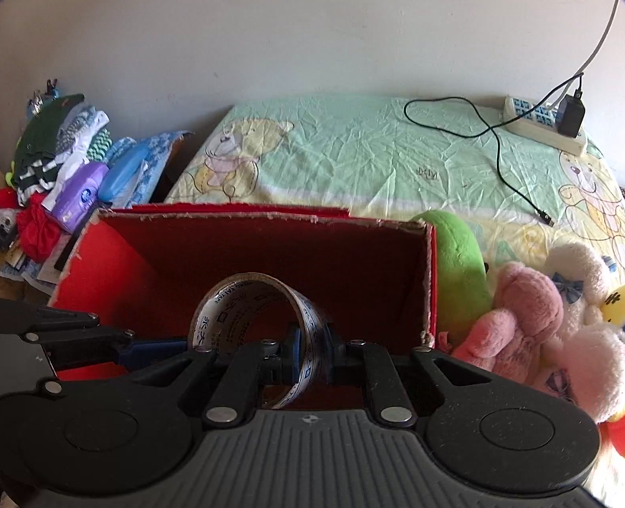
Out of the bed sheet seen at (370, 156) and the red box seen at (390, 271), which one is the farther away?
That would be the bed sheet.
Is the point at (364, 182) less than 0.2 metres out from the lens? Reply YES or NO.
NO.
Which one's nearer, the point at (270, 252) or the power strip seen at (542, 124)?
That's the point at (270, 252).
